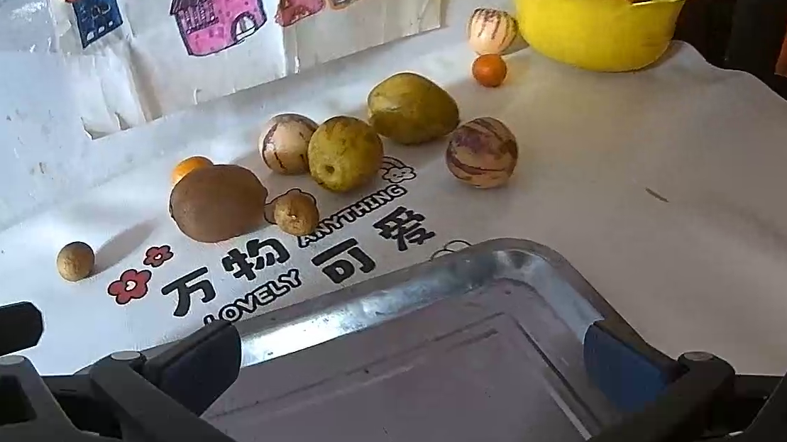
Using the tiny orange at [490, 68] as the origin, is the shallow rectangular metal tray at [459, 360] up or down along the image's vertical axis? Down.
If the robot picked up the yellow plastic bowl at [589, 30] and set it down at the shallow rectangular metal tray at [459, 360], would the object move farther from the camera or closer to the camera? Closer.
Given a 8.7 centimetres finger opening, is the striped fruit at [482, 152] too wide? Nope.
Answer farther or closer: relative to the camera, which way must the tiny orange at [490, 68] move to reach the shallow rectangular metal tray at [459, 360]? Closer.
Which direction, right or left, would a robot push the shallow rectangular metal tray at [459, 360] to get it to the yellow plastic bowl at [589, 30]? Right.
